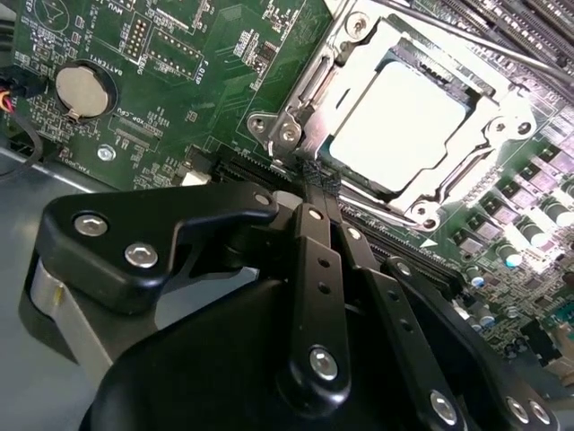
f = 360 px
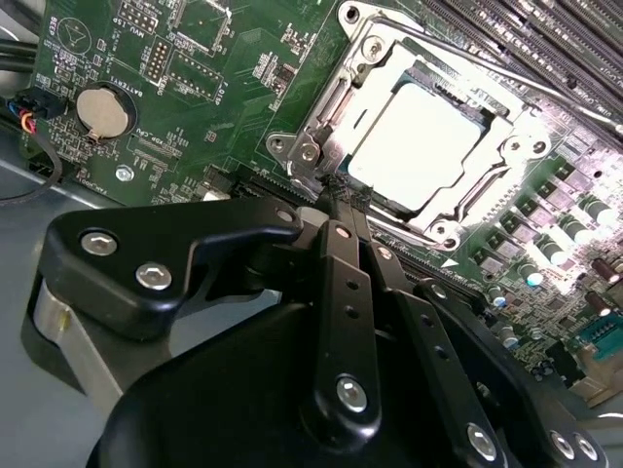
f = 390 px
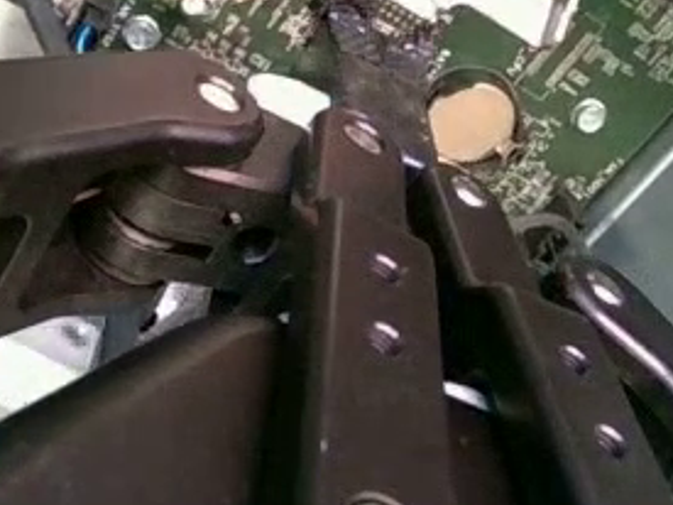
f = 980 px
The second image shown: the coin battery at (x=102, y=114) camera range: 6.0 inches
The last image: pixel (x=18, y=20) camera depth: 8.4 inches
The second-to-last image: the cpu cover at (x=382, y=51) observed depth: 5.4 inches
